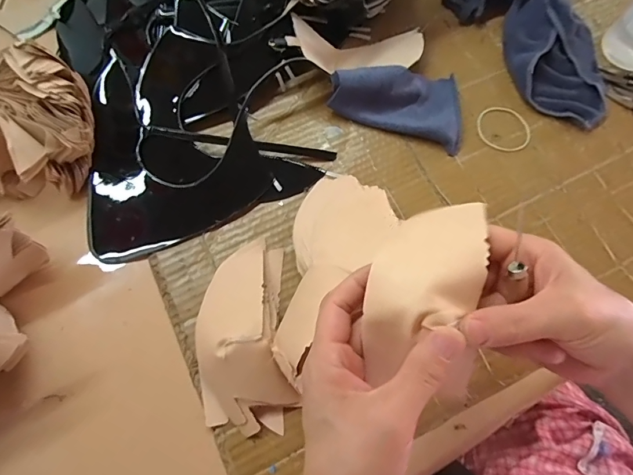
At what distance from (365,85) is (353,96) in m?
0.016

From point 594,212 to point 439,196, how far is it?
0.512 feet

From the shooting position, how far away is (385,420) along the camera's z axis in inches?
7.64

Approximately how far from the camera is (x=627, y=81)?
0.464 m

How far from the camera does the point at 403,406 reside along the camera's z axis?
0.647 feet

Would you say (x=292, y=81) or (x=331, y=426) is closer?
(x=331, y=426)

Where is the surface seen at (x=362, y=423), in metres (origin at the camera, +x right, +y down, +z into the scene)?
(0.022, 0.090, 0.197)

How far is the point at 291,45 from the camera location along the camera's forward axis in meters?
0.422

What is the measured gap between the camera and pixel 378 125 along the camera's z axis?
438mm

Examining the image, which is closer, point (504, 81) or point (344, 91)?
point (344, 91)

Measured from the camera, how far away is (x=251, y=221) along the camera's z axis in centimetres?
40.4

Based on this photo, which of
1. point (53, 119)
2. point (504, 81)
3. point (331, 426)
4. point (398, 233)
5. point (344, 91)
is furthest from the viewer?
point (504, 81)

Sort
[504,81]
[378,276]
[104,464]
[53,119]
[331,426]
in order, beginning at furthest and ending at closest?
[504,81]
[53,119]
[104,464]
[378,276]
[331,426]

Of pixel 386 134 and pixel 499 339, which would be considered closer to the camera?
pixel 499 339

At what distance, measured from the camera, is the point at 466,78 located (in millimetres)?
467

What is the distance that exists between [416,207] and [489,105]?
156 millimetres

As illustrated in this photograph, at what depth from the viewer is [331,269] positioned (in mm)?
300

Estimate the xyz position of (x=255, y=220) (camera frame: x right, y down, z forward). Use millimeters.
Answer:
(-61, -17, 403)

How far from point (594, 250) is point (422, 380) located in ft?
0.978

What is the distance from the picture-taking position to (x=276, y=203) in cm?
41.1

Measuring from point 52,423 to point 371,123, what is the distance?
0.411m

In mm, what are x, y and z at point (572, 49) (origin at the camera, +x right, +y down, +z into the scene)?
(286, -210, 463)

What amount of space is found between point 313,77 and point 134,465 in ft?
1.381
